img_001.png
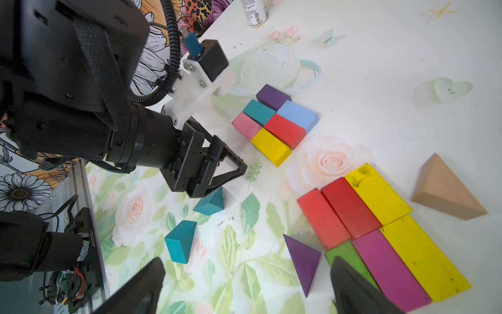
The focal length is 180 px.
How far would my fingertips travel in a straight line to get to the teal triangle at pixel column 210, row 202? 17 cm
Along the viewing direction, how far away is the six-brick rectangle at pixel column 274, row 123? 28 cm
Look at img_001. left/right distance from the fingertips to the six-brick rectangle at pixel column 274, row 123 4 cm right
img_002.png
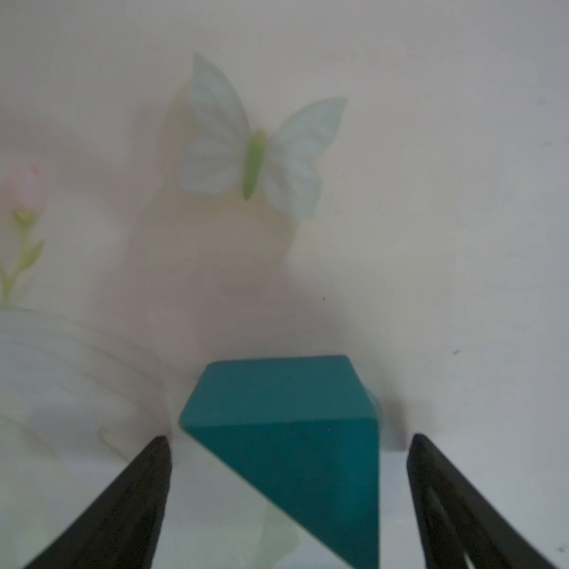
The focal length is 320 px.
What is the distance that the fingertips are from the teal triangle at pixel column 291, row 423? 3 cm
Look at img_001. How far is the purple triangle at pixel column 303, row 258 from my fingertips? 11 cm
